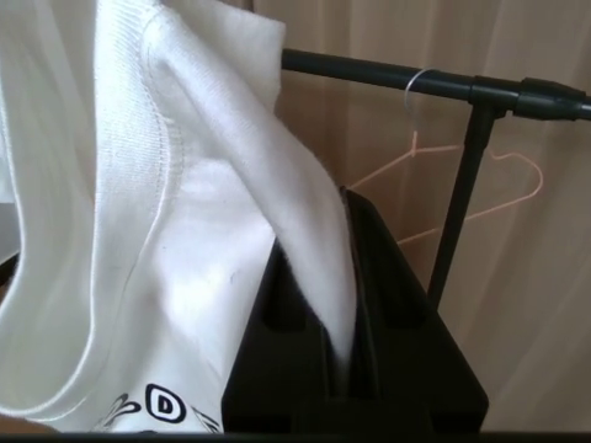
Order point column 495, row 379 and point column 451, row 254 by distance to the camera: which is closest?
Answer:
Should be point column 451, row 254.
What's the range from the camera to point column 413, row 137?
Answer:
Approximately 0.704 m.
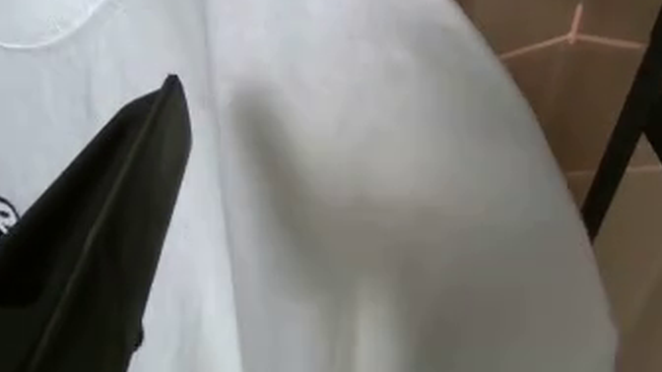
What's the range from the camera to point column 639, row 187?
Answer:
Approximately 0.761 m.
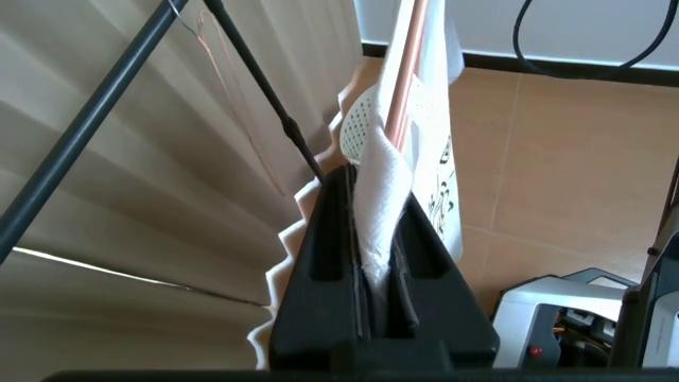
What's the range from the camera to point column 225, row 229?
Answer:
Approximately 1.054 m.
